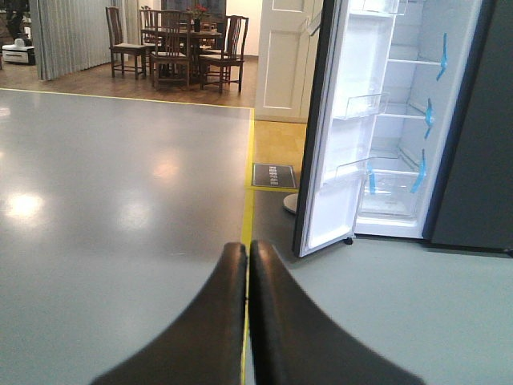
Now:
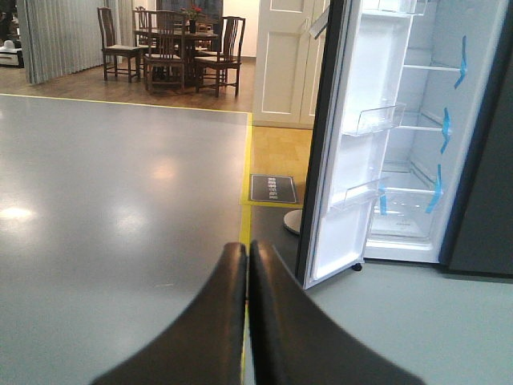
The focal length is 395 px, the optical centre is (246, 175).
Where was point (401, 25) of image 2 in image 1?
[386, 23]
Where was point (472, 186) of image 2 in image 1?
[450, 167]
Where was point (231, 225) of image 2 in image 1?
[235, 206]
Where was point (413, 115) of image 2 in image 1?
[401, 106]
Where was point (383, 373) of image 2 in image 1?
on the gripper
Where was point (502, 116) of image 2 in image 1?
[476, 105]
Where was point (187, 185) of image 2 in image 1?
[195, 172]
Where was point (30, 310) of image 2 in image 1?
[60, 272]
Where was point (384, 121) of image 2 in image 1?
[371, 108]
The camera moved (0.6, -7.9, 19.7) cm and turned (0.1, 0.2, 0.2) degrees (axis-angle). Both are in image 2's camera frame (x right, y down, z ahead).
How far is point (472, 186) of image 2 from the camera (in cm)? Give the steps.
Same point in image 1: (450, 167)
Lens distortion: small
Corrected for the turn = (450, 167) rotated by (-0.1, -0.2, -0.2) degrees = (448, 167)
Shift in x = 448 - 472 = -24 px
Pixels from centre = 448 - 246 = 202 px
Depth = (focal length × move right - pixels from centre × move ahead) / shift = (395 × 0.6 - 202 × 19.7) / (-24) = (237 - 3979.4) / (-24) = -3742.4 / (-24) = 155.9 cm
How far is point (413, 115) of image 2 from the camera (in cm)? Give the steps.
Same point in image 1: (401, 106)
Lens distortion: small
Corrected for the turn = (401, 106) rotated by (-0.1, -0.2, -0.2) degrees = (399, 106)
Shift in x = 399 - 413 = -14 px
Pixels from centre = 399 - 246 = 153 px
Depth = (focal length × move right - pixels from centre × move ahead) / shift = (395 × 0.6 - 153 × 19.7) / (-14) = (237 - 3014.1) / (-14) = -2777.1 / (-14) = 198.4 cm
